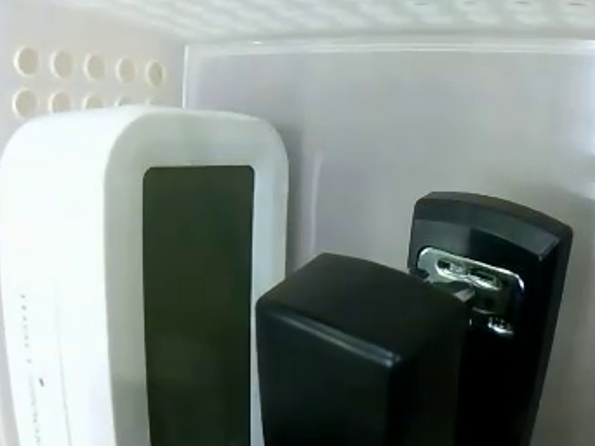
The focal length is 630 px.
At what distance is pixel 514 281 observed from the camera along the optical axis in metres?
0.109

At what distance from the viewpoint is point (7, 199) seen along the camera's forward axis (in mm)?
158

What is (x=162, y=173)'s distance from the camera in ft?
0.489

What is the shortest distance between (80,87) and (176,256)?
0.219 feet

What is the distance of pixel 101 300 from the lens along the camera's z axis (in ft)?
0.453

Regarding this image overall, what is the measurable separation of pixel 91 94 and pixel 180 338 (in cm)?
8.1

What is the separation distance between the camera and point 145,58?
202 millimetres

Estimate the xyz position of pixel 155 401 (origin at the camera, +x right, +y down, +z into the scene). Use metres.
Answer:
(-0.036, 0.044, 0.153)

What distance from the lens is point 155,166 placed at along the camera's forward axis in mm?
147

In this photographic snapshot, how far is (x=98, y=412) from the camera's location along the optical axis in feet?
0.470

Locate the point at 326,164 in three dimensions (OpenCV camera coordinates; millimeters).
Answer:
(8, -17, 188)

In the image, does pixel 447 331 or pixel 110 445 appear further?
pixel 110 445

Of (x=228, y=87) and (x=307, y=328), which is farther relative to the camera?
(x=228, y=87)

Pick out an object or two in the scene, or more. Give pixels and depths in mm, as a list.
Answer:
- black stapler (357, 412): 88 mm

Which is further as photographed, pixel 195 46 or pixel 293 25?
pixel 195 46

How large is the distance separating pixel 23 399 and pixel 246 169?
9.0cm

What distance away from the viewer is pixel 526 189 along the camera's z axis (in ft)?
0.495

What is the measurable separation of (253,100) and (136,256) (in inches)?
3.09
